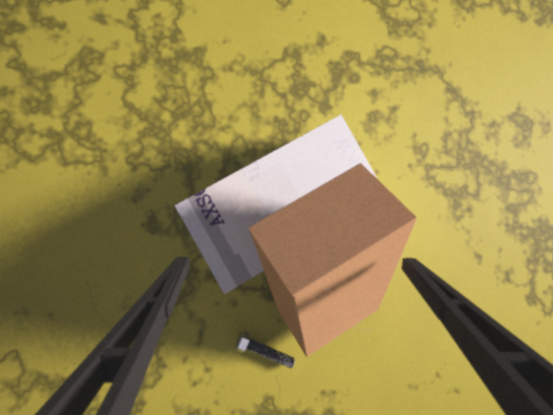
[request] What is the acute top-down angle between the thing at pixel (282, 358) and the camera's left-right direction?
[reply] 25 deg
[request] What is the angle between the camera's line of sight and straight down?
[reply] 12 deg
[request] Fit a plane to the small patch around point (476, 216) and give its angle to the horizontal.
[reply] 0 deg
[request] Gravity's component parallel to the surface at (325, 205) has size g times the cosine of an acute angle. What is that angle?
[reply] 56 deg
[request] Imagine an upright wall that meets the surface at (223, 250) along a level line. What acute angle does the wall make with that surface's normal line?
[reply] 0 deg
